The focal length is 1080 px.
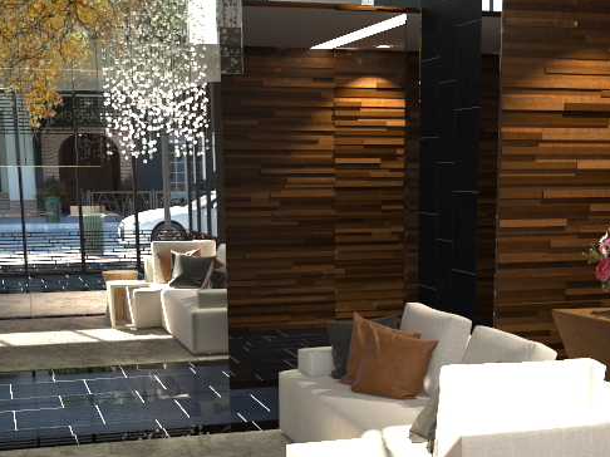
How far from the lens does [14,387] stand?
25.3ft

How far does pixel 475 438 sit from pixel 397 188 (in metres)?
7.68

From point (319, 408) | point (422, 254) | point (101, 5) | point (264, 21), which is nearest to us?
point (319, 408)

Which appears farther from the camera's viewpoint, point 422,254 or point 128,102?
point 422,254

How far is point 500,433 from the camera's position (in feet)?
13.2

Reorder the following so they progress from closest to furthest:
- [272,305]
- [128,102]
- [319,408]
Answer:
1. [319,408]
2. [128,102]
3. [272,305]

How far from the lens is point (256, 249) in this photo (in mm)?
11182

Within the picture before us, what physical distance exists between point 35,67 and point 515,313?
11.2 ft

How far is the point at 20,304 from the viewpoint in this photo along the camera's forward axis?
772 centimetres

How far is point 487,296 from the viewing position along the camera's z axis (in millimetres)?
7327

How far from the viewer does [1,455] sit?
20.6 ft

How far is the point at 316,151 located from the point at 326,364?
513cm

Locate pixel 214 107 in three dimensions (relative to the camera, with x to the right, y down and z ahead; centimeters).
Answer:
(-64, -84, 803)

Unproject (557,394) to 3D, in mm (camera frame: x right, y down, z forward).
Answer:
(1029, 671, 4321)

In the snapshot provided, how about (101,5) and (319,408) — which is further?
(101,5)

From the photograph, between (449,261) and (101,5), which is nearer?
(101,5)

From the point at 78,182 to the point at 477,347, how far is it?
11.7 feet

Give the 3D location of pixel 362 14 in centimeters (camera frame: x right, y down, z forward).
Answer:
(45, -162, 879)

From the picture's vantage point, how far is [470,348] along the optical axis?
17.9ft

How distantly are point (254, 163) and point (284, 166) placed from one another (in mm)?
319

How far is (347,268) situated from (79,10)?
5215mm

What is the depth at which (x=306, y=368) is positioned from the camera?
253 inches

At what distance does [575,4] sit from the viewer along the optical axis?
23.8ft
